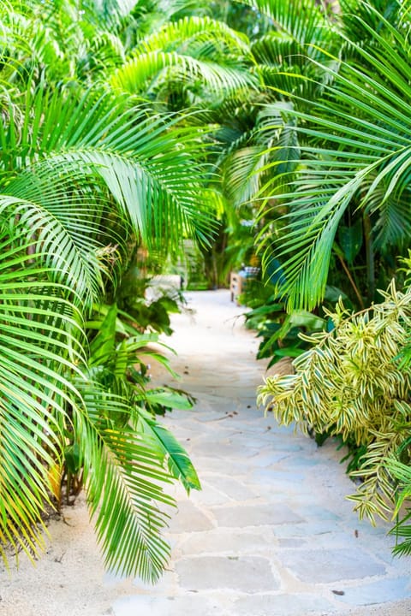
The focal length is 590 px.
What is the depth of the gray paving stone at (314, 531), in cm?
266.0
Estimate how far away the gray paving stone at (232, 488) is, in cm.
311.5
